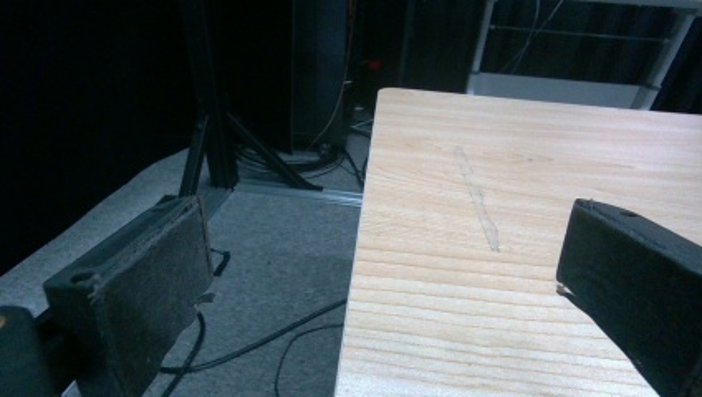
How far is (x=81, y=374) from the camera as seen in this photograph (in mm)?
58
